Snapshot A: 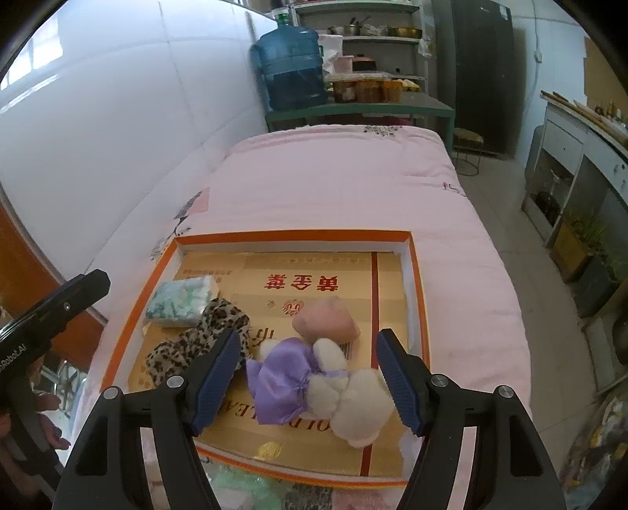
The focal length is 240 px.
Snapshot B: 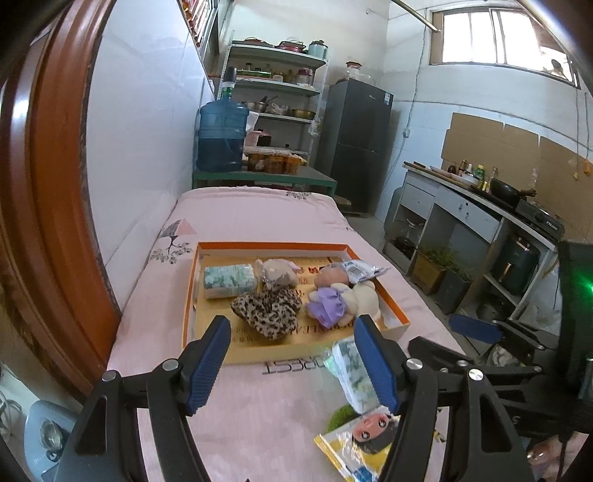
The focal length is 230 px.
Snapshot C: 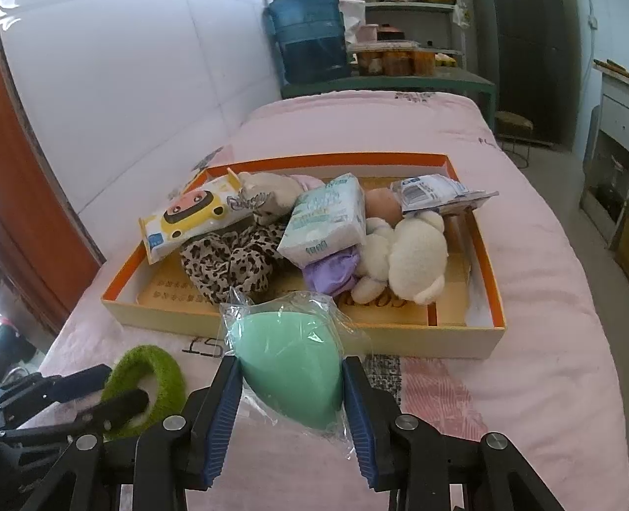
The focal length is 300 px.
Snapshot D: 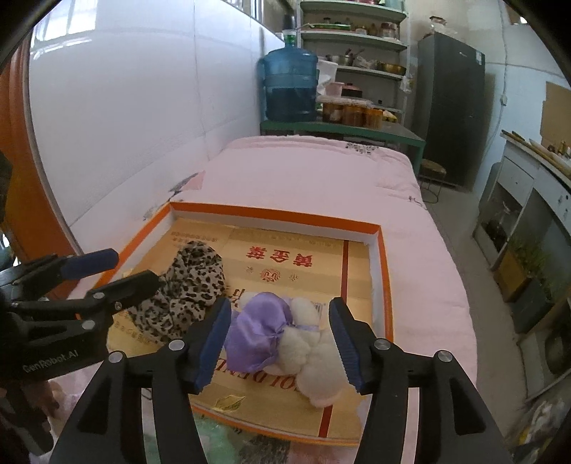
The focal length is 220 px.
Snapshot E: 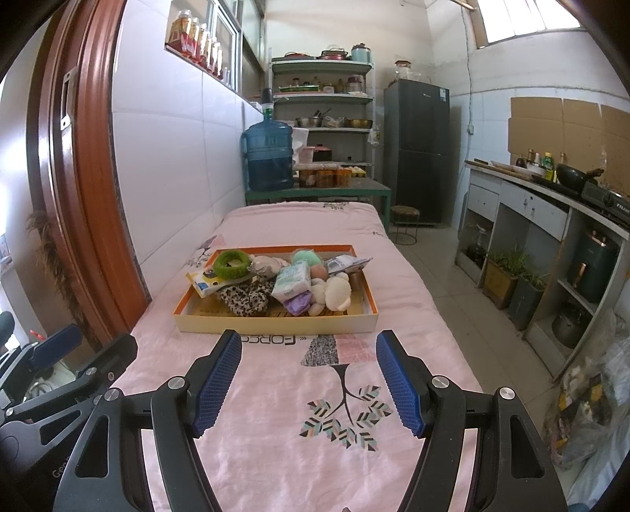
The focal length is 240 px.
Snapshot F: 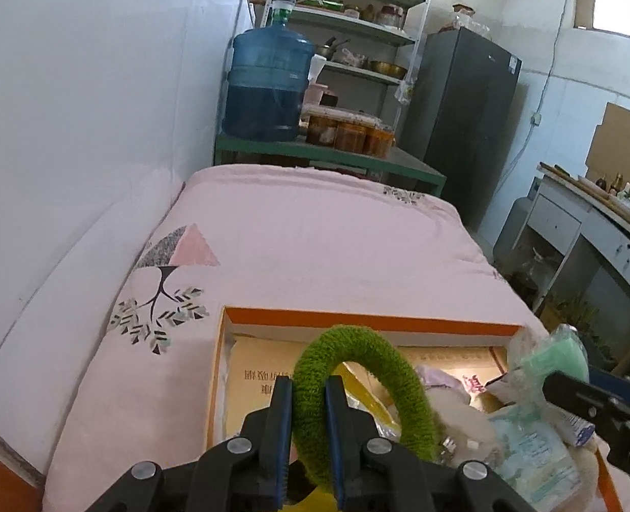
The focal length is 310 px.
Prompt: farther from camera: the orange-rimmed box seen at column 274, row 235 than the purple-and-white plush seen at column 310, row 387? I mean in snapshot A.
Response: Yes

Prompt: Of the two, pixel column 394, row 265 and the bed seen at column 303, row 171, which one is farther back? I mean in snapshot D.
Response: The bed seen at column 303, row 171

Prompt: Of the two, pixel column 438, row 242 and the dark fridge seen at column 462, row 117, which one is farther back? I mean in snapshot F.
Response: The dark fridge seen at column 462, row 117

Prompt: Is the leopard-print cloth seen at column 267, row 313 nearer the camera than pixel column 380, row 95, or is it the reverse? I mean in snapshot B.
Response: The leopard-print cloth seen at column 267, row 313

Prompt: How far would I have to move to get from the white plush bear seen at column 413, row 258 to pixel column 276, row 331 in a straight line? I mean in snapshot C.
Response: 110 mm

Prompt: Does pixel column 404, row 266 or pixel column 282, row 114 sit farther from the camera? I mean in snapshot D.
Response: Pixel column 282, row 114

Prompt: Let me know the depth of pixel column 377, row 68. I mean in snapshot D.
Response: 1382 mm

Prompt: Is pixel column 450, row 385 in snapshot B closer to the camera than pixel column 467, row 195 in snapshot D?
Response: Yes

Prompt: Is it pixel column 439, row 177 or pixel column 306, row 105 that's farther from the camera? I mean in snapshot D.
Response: Pixel column 439, row 177

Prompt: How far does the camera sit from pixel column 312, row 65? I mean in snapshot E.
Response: 1790 mm

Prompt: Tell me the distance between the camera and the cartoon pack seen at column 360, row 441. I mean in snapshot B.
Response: 148 mm

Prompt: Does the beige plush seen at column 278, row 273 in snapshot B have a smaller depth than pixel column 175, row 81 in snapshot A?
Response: Yes

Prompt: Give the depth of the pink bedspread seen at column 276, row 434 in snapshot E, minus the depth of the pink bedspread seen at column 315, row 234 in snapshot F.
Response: -207 mm

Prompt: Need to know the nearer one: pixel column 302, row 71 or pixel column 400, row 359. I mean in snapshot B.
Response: Pixel column 400, row 359

